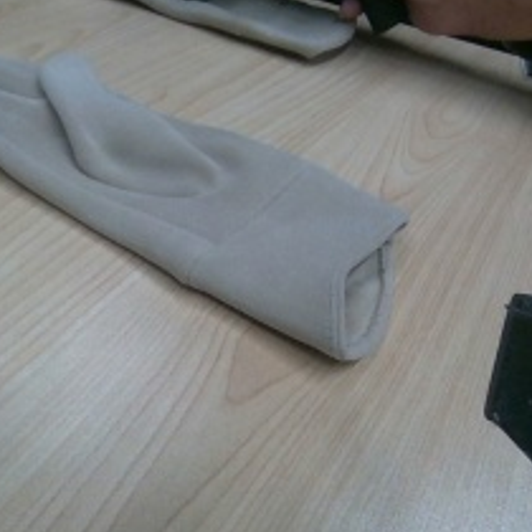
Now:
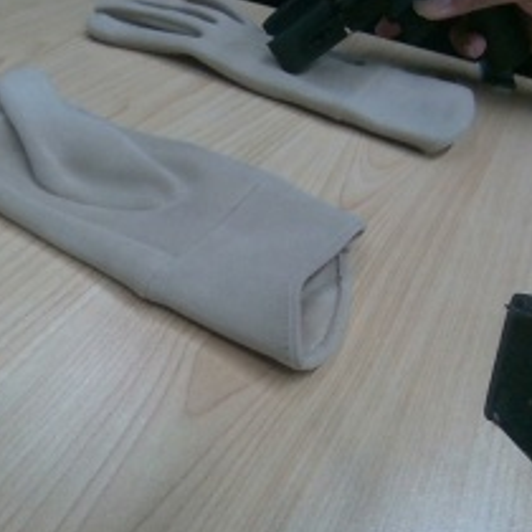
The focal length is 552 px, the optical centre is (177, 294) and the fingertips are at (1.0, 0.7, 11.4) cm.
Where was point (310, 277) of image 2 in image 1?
[353, 268]
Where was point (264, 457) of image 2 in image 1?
[307, 446]
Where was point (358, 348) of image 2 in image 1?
[401, 341]
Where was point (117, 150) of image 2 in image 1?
[158, 137]
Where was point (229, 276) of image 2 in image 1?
[271, 264]
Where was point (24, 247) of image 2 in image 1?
[64, 231]
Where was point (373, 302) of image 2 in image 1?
[416, 295]
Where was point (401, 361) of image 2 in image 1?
[445, 355]
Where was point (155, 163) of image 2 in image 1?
[196, 150]
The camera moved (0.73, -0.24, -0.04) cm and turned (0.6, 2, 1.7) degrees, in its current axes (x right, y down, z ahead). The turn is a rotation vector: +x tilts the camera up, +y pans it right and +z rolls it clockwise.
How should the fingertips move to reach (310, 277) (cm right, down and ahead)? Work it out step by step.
Same point in image 1: (353, 268)
Lens distortion: small
Corrected for the turn = (353, 268) rotated by (-0.6, -2, -1.7) degrees = (331, 269)
Parallax in x = 331 - 310 = 21 px
Pixels from centre = 331 - 177 = 154 px
Depth = (focal length * move right - pixels from centre * move ahead) / parallax = (552 * 0.73 - 154 * (-0.04)) / 21 = (402.96 - (-6.16)) / 21 = 409.12 / 21 = 19.5 cm
Right of the camera = (x - centre x) * depth / focal length = (310 - 177) * 19.5 / 552 = 4.7 cm
Down from the camera = (y - centre y) * depth / focal length = (277 - 294) * 19.5 / 552 = -0.6 cm
From the fingertips = (right, down, depth) - fingertips = (4.7, -0.6, 19.5) - (1.0, 0.7, 11.4) = (3.7, -1.3, 8.1) cm
Is that point where the fingertips would close? no
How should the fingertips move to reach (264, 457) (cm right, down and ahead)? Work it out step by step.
Same point in image 1: (307, 446)
Lens distortion: small
Corrected for the turn = (307, 446) rotated by (-0.6, -2, -1.7) degrees = (292, 447)
Parallax in x = 292 - 264 = 28 px
Pixels from centre = 292 - 177 = 115 px
Depth = (focal length * move right - pixels from centre * move ahead) / parallax = (552 * 0.73 - 115 * (-0.04)) / 28 = (402.96 - (-4.6)) / 28 = 407.56 / 28 = 14.6 cm
Right of the camera = (x - centre x) * depth / focal length = (264 - 177) * 14.6 / 552 = 2.3 cm
Down from the camera = (y - centre y) * depth / focal length = (457 - 294) * 14.6 / 552 = 4.3 cm
From the fingertips = (right, down, depth) - fingertips = (2.3, 4.3, 14.6) - (1.0, 0.7, 11.4) = (1.3, 3.6, 3.2) cm
Is that point where the fingertips would close? no
